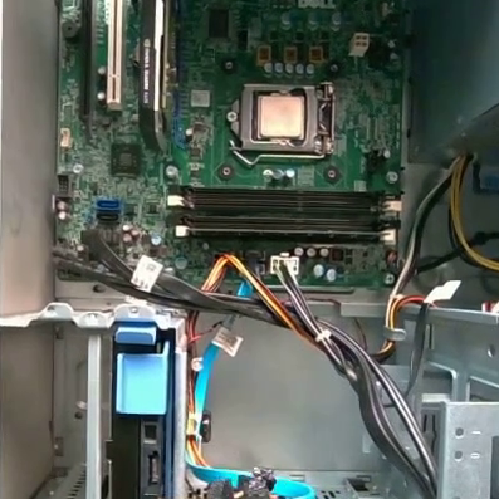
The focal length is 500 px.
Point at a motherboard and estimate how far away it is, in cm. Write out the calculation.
Pixel: (229, 125)
Opposite edges: (59, 135), (402, 145)
Span in the image = √((402 − 59)² + (145 − 135)²) = 343 px
True span ≈ 24.3 cm
Distance = focal length × true span ÷ span in the image = 500 × 24.3 ÷ 343 = 35.4 cm
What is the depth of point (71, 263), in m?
0.306
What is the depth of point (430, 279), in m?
0.367
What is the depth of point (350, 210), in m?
0.347
